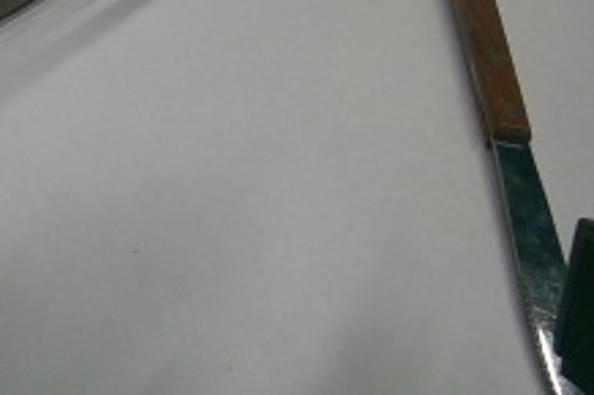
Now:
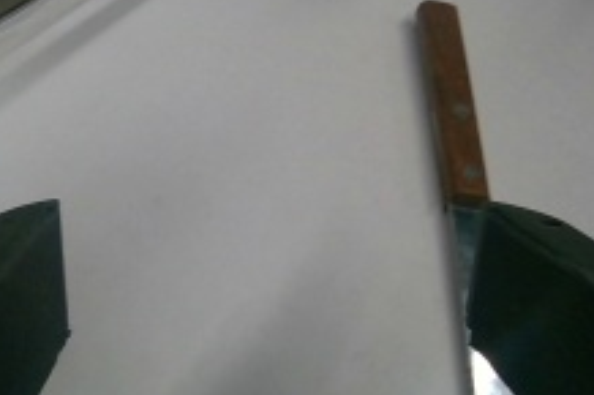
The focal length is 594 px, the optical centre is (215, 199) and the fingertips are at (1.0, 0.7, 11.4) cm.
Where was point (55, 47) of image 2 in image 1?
[115, 11]
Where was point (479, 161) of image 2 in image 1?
[519, 100]
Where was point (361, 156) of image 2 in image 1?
[404, 101]
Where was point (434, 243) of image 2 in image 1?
[479, 174]
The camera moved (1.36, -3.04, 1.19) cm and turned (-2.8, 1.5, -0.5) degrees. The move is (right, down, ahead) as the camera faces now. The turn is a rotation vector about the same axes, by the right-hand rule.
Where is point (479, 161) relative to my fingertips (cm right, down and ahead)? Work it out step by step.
Same point in image 1: (519, 100)
Lens distortion: small
Without the rotation = (519, 100) rotated by (2.8, -1.5, 0.5) degrees = (503, 74)
Shift in y = 74 − 161 = -87 px
Pixels from centre = 74 − 199 = -125 px
Depth = (focal length × move down − pixels from centre × move ahead) ÷ shift = (594 × (-3.04) − (-125) × 1.19) ÷ (-87) = (-1805.76 − (-148.75)) ÷ (-87) = -1657.01 ÷ (-87) = 19.0 cm
Right of the camera = (x − centre x) × depth ÷ focal length = (479 − 215) × 19.0 ÷ 594 = 8.4 cm
Down from the camera = (y − centre y) × depth ÷ focal length = (161 − 199) × 19.0 ÷ 594 = -1.2 cm
Offset = (right, down, depth) − fingertips = (8.4, -1.2, 19.0) − (1.0, 0.7, 11.4) = (7.4, -1.9, 7.6) cm
Between the fingers? no
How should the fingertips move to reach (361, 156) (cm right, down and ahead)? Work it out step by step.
Same point in image 1: (404, 101)
Lens distortion: small
Without the rotation = (404, 101) rotated by (2.8, -1.5, 0.5) degrees = (390, 73)
Shift in y = 73 − 156 = -83 px
Pixels from centre = 73 − 199 = -126 px
Depth = (focal length × move down − pixels from centre × move ahead) ÷ shift = (594 × (-3.04) − (-126) × 1.19) ÷ (-83) = (-1805.76 − (-149.94)) ÷ (-83) = -1655.82 ÷ (-83) = 19.9 cm
Right of the camera = (x − centre x) × depth ÷ focal length = (361 − 215) × 19.9 ÷ 594 = 4.9 cm
Down from the camera = (y − centre y) × depth ÷ focal length = (156 − 199) × 19.9 ÷ 594 = -1.4 cm
Offset = (right, down, depth) − fingertips = (4.9, -1.4, 19.9) − (1.0, 0.7, 11.4) = (3.9, -2.1, 8.5) cm
Between the fingers? no
